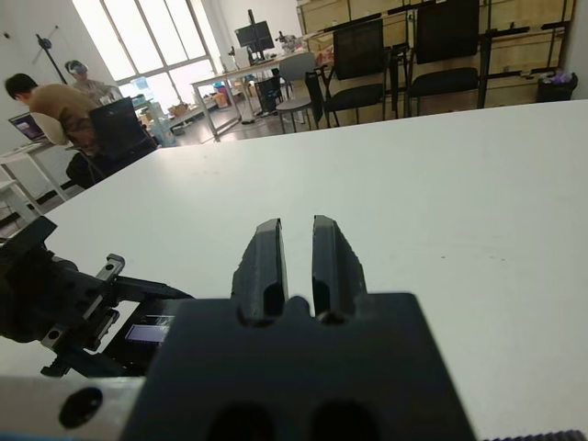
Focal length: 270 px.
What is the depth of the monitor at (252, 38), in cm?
351.9
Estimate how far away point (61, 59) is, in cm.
302.7
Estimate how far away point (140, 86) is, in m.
3.837
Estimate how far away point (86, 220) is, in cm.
57.3
